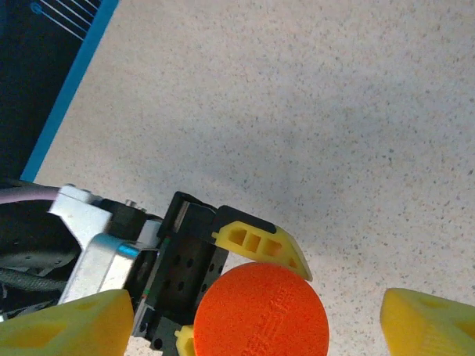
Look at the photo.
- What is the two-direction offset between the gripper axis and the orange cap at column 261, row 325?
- Move 0.2 cm to the right and 2.2 cm down.
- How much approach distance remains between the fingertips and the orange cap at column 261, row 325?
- The orange cap at column 261, row 325: 1.1 cm.
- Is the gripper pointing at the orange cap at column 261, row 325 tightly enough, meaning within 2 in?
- yes
